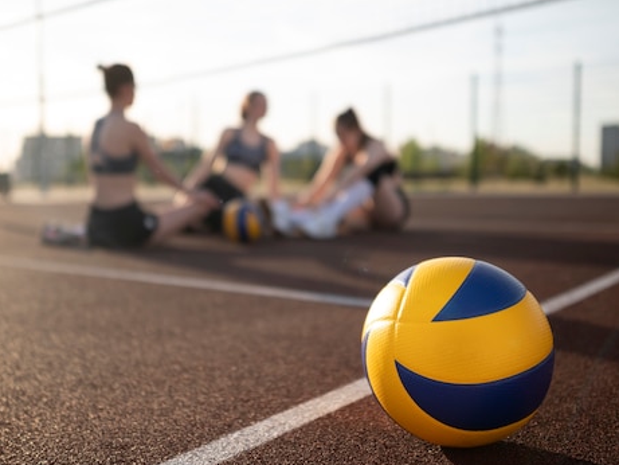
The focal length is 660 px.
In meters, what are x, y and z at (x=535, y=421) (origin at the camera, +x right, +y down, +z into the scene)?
(0.71, 0.59, 2.12)

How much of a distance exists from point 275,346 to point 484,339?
1.35m

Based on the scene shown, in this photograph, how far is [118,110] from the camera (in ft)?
21.0

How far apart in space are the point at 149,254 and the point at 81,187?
28.0m

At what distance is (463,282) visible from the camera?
6.39ft

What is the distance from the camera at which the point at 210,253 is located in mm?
6527

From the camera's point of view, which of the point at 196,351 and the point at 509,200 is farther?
the point at 509,200

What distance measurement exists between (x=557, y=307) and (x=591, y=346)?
784mm

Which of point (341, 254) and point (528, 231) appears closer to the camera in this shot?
point (341, 254)

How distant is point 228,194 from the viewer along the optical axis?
26.1 feet

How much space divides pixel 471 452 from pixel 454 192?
21.2 metres

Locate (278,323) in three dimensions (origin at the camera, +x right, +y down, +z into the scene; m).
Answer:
(-0.16, 0.47, 3.46)

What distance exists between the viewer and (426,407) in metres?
1.84

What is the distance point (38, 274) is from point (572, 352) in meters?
4.09

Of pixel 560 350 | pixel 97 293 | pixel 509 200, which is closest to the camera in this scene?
pixel 560 350

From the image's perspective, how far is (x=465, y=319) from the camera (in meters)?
1.85

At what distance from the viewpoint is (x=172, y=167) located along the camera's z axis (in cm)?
2950

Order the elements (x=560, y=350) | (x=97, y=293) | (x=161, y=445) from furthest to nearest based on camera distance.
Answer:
1. (x=97, y=293)
2. (x=560, y=350)
3. (x=161, y=445)

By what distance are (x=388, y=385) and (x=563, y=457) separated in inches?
20.0

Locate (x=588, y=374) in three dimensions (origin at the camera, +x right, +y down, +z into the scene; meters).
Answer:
(1.07, 0.54, 2.57)

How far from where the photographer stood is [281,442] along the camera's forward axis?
6.31 feet

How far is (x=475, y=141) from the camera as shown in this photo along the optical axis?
75.8 feet

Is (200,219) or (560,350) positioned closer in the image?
(560,350)
